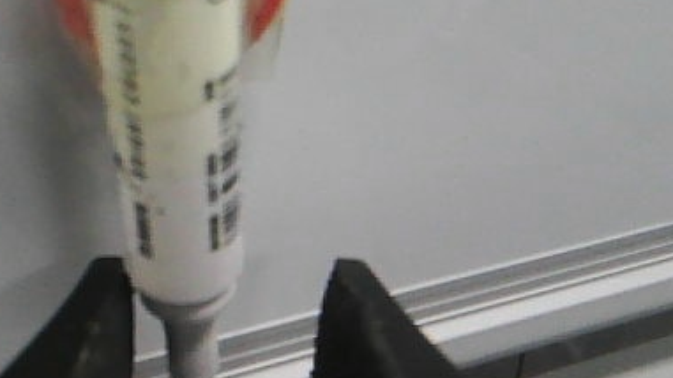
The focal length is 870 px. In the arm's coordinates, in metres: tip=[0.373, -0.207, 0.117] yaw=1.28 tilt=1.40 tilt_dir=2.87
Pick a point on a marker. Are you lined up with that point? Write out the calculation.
Marker: at (166, 37)
Where the gripper would land, going straight down: (225, 320)
Offset right in the picture ≈ -0.005 m
Offset up in the picture ≈ -0.004 m
Picture right, in the arm's axes = (cos(yaw), sin(yaw)) = (cos(1.28), sin(1.28)) = (0.287, 0.958)
Picture up, in the arm's axes = (-sin(yaw), cos(yaw)) = (-0.958, 0.287)
Move = offset right * picture right + offset up * picture up = -0.005 * (0.287, 0.958) + (-0.004) * (-0.958, 0.287) = (0.002, -0.006) m
Goal = tip + move = (0.373, -0.207) + (0.002, -0.006) = (0.375, -0.213) m
Length of the move = sqrt(0.002^2 + (-0.006)^2) = 0.006 m
Lined up (within 0.02 m)? 0.006 < 0.02, so yes
